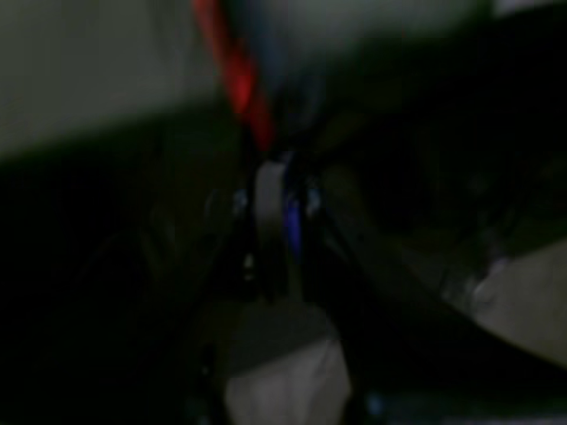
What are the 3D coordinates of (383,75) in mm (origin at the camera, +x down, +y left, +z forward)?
(-78, -57, 183)

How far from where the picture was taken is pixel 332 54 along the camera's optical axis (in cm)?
17.1

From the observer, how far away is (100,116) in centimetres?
15.0

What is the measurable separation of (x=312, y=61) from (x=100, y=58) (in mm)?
100

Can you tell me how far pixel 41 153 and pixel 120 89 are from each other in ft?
0.155

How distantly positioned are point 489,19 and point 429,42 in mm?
44

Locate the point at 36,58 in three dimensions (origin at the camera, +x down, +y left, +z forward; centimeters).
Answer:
(-6.7, 10.8, 14.3)

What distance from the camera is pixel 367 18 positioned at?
169mm

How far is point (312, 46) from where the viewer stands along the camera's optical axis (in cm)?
16.6

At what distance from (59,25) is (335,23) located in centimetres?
12.8

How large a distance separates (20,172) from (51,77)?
0.048 metres

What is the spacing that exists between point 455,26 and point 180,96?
159 millimetres

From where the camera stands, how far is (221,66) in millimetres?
158

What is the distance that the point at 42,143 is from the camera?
0.148 metres

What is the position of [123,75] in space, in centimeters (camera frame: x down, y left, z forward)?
(-6.3, 7.3, 14.9)

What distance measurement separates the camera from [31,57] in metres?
0.142

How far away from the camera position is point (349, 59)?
175 mm

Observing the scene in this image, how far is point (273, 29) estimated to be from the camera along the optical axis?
16.0 centimetres
